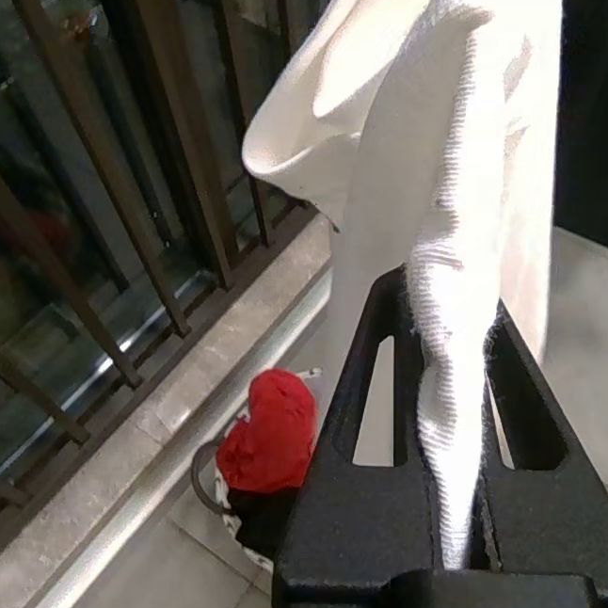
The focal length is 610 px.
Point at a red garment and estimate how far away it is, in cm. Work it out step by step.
Pixel: (264, 455)
Opposite edges: (248, 491), (302, 381)
Apparent span = √((302 - 248)² + (491 - 381)²) = 123 px
True span ≈ 19.2 cm
Distance = focal length · true span / apparent span = 610 · 19.2 / 123 = 95.2 cm
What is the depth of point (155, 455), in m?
1.04
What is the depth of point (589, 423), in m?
1.33
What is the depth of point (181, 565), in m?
1.22
